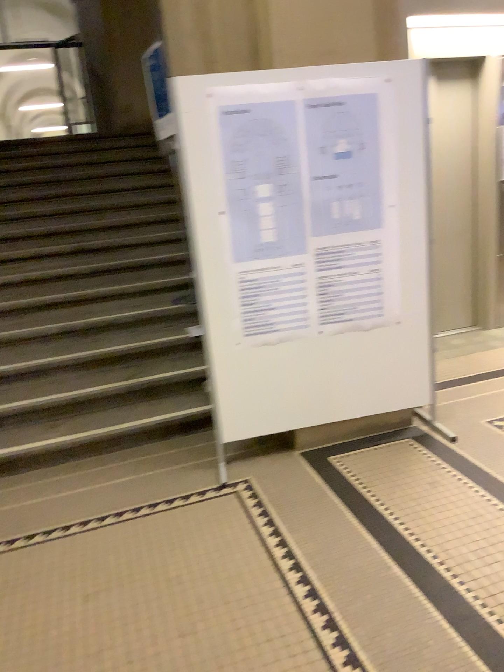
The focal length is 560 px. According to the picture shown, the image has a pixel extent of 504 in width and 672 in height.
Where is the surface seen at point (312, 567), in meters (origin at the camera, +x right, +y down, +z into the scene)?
(0.23, 0.90, 2.13)

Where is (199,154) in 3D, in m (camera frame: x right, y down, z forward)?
(-0.24, -0.81, 2.62)

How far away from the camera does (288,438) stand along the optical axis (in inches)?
124

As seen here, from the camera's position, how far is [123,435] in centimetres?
341

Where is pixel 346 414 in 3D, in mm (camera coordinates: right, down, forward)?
(528, 475, 3092)

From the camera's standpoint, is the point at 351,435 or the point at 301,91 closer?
the point at 301,91

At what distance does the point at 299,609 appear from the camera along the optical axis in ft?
6.32

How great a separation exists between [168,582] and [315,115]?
2.15m

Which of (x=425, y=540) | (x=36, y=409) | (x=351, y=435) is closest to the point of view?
(x=425, y=540)

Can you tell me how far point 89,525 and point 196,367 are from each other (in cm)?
132

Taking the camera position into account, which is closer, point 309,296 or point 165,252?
point 309,296

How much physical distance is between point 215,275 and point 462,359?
229 cm

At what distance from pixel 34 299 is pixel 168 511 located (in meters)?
2.33

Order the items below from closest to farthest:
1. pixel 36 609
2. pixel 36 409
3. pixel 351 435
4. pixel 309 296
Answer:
pixel 36 609, pixel 309 296, pixel 351 435, pixel 36 409

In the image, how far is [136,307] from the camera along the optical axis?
4.23 metres

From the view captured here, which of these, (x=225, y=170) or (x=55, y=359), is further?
(x=55, y=359)

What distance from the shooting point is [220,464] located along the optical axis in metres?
2.92

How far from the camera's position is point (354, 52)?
9.07 feet

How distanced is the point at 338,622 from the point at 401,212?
1937 millimetres

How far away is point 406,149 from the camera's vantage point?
2814mm

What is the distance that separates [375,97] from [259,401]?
64.1 inches

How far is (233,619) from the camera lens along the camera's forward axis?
6.27 feet

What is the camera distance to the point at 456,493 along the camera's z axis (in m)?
2.49
